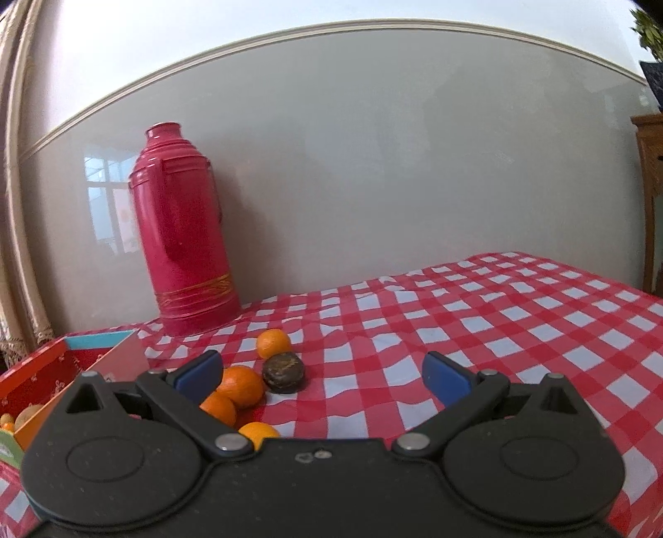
The spot at pixel (552,477) is at a depth of 1.4in.
The depth of the red-and-white checked tablecloth at (497,331) is 11.5in.
The dark wrinkled round fruit at (285,373) has a depth from the camera of 10.7in.
